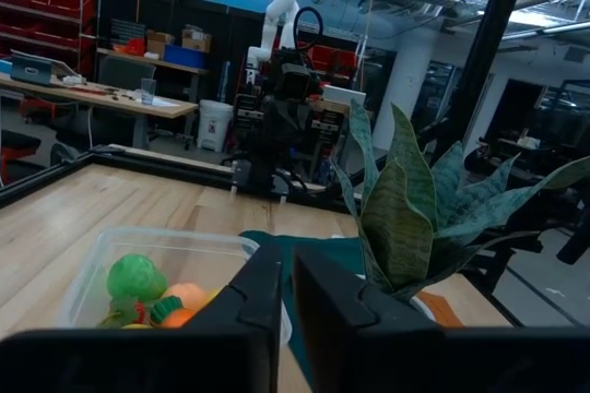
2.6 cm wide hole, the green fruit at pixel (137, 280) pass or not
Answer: no
